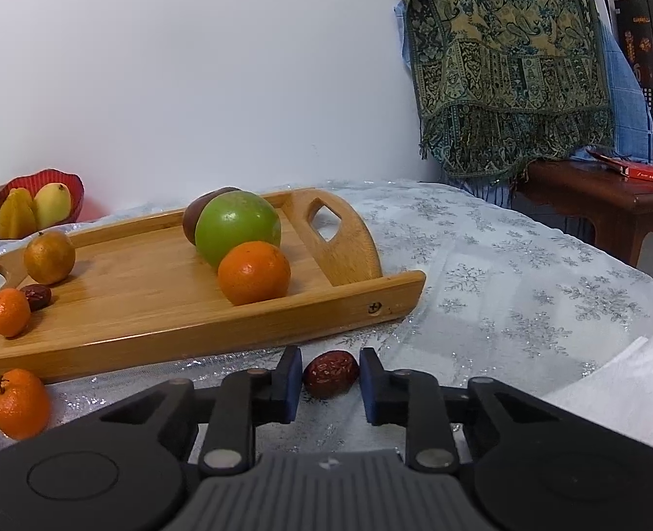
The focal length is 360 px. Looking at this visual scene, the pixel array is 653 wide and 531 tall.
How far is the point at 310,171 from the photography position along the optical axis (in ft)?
2.429

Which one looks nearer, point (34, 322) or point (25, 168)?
point (34, 322)

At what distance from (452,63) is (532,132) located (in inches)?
8.97

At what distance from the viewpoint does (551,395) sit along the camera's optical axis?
14.0cm

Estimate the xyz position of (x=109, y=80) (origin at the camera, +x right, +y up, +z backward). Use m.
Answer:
(-0.441, 0.374, -0.573)

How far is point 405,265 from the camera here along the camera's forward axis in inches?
10.60

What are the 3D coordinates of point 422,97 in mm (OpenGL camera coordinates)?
(199, 348, -680)

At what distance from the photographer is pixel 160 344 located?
167mm

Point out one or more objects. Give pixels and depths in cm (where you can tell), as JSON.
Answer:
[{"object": "dark side table", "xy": [628, 209], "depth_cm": 38.5}, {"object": "red date", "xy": [37, 296], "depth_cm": 22.1}, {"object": "white towel", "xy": [642, 395]}, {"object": "draped green cloth", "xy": [506, 63], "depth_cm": 62.1}, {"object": "wooden tray", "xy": [150, 331], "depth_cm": 16.4}]

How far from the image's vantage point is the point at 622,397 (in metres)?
0.122

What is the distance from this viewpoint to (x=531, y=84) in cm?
62.7

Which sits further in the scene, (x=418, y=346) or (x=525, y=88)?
(x=525, y=88)

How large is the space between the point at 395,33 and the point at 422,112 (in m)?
0.192

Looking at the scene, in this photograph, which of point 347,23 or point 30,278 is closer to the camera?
point 30,278

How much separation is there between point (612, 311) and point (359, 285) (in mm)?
183

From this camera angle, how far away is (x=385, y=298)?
0.194 m

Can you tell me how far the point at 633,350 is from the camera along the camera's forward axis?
0.151m

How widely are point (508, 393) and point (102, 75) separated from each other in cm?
81.5
